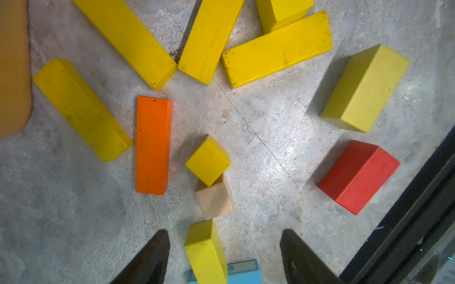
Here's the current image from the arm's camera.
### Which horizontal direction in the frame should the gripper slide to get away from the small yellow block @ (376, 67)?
left

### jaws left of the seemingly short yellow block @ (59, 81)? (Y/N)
N

